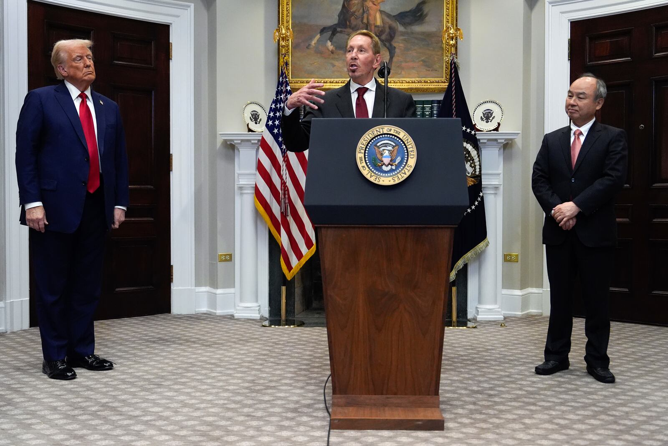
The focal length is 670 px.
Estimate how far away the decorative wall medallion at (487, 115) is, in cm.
590.6
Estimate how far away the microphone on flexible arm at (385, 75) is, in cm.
278.3
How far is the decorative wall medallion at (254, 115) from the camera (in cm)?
607.0
